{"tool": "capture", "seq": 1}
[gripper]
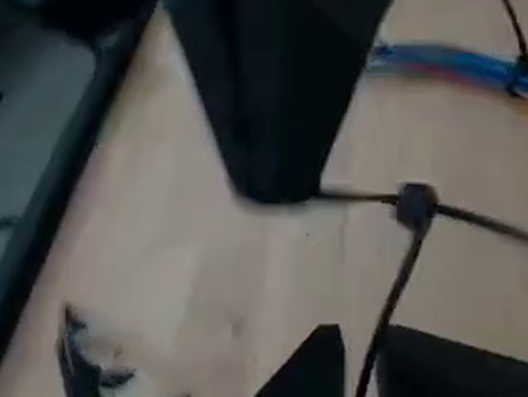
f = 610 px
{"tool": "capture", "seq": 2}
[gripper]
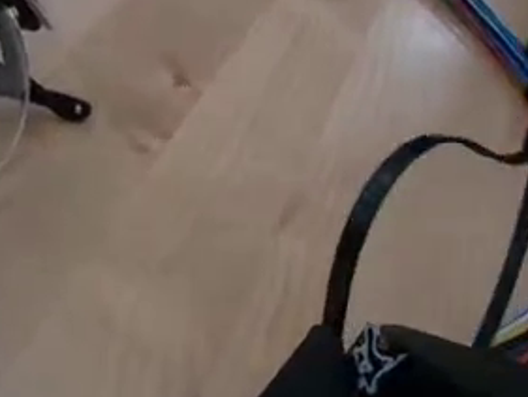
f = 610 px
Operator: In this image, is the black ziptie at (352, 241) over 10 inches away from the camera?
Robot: no
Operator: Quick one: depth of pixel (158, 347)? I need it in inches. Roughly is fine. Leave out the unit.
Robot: 6
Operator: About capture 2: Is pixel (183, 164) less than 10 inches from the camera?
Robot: yes
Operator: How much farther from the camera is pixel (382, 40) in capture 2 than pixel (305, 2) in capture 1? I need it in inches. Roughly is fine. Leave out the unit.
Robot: 7
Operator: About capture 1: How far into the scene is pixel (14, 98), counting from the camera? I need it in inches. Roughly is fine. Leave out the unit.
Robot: 125
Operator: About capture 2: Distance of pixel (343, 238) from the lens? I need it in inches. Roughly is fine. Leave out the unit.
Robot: 8
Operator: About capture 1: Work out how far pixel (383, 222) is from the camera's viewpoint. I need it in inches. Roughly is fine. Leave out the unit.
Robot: 11
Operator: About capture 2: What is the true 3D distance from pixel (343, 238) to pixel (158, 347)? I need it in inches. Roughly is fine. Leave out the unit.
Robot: 3
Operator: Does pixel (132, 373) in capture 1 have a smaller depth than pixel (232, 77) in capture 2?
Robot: no
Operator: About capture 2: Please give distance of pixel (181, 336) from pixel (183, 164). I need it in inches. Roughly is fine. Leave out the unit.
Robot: 2
